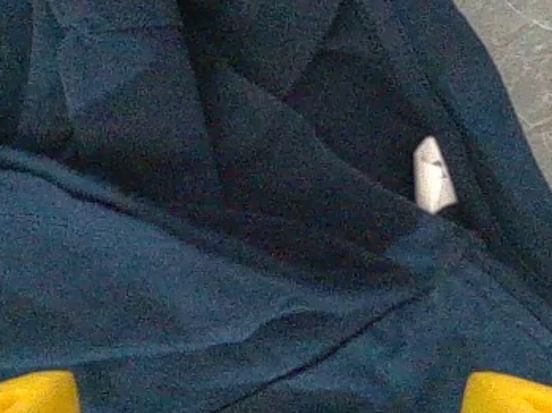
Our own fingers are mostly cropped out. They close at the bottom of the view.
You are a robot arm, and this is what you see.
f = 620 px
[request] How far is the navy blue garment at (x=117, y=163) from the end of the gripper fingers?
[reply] The straight-line distance between the gripper tips and the navy blue garment at (x=117, y=163) is 11.5 cm.
